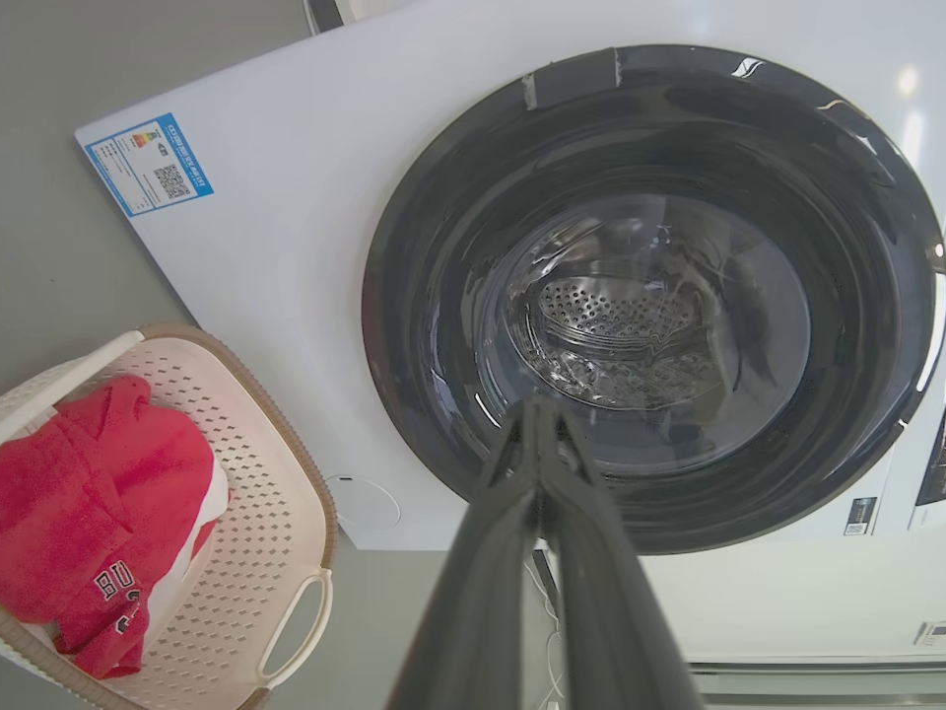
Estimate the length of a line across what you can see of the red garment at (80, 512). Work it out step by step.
Real size: about 20.0 cm
Edges: (38, 623), (134, 376)
Size in the image = sqrt((134 - 38)^2 + (623 - 376)^2) = 265 px
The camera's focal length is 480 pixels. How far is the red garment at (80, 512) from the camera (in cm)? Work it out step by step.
Depth = focal length * real size / size in the image = 480 * 20.0 / 265 = 36.2 cm
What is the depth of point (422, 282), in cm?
41.2
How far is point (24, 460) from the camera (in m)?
0.323
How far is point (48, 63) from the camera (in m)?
0.419
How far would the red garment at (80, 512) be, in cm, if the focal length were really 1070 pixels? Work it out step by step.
Depth = focal length * real size / size in the image = 1070 * 20.0 / 265 = 80.8 cm
